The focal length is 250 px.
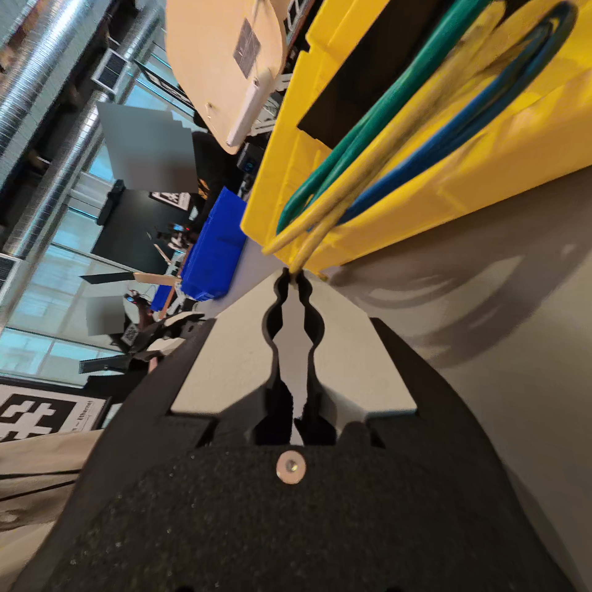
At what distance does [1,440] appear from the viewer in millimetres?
599

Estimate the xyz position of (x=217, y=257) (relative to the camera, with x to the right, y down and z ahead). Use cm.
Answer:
(-20.5, -10.1, 64.7)

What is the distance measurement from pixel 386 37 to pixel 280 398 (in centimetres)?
30.4

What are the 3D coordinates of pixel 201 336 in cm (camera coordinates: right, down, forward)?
(-3.3, 1.4, 8.7)

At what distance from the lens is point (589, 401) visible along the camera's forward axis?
8.8cm

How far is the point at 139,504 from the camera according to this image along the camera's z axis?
0.147ft

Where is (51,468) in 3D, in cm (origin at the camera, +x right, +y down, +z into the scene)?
(-37.4, 26.4, 37.9)

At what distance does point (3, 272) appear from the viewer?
342.9 centimetres

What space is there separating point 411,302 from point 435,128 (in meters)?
0.14

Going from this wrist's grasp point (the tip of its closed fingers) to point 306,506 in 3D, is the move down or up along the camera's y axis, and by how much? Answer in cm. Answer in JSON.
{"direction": "down", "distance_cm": 5.3}

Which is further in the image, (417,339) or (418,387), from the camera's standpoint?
(417,339)

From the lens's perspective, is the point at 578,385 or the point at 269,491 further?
the point at 578,385

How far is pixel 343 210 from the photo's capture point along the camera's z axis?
92 millimetres

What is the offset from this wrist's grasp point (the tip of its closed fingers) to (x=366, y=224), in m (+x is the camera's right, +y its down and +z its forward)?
(0.043, -0.028, -0.003)

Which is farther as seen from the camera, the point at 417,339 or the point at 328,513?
the point at 417,339

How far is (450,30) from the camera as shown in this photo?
0.200 ft

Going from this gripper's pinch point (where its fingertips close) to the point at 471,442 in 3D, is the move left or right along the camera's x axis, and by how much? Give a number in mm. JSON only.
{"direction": "right", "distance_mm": 41}

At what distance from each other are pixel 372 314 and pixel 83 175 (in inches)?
233.77

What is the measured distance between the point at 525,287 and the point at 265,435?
0.21 meters

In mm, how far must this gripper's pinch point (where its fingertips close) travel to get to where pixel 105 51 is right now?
6769

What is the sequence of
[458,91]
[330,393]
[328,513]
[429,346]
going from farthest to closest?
[458,91] → [429,346] → [330,393] → [328,513]

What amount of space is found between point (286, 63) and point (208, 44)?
260.6 centimetres

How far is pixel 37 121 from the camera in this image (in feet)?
9.43

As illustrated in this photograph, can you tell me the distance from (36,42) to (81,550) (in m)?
4.70

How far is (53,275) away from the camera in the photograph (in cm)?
433.4

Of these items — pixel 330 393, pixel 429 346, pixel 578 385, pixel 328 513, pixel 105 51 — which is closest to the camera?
pixel 328 513

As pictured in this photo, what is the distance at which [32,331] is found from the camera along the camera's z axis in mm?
4219
